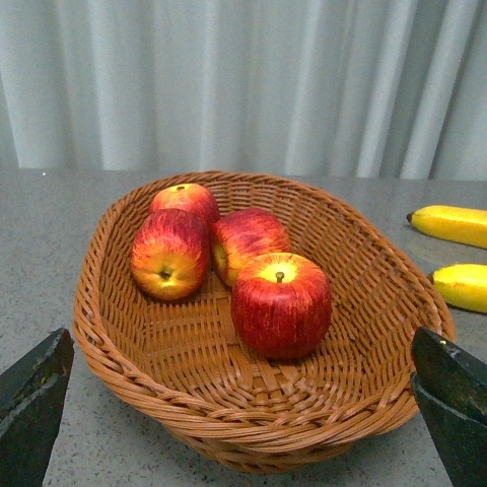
**Question:** Lateral offset direction of the apple at pixel (282, 298) relative to the TCP: left or right? Use a full sentence.
**Answer:** Compared with the jaws, the apple at pixel (282, 298) is off to the right.

**Question:** Give me the fingertip distance to the basket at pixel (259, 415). Use a full sentence.
**Answer:** From the end effector fingertips to the basket it is 9.5 cm.

**Question:** Along the direction of approach, how far does the apple at pixel (282, 298) lie ahead of the tips? Use a full sentence.
**Answer:** In the pointing direction, the distance still to close between the jaws and the apple at pixel (282, 298) is 12.0 cm.

